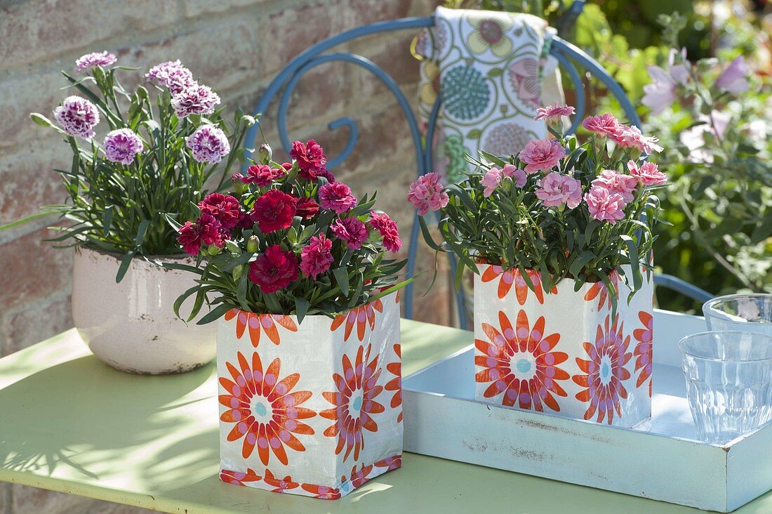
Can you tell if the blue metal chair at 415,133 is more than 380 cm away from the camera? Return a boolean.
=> False
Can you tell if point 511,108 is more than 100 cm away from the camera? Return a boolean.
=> True
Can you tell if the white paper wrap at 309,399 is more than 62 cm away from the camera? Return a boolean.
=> True
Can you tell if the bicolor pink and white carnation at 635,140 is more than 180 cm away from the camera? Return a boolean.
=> False
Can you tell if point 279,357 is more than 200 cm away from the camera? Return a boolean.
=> False
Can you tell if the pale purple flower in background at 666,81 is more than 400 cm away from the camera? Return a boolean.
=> False
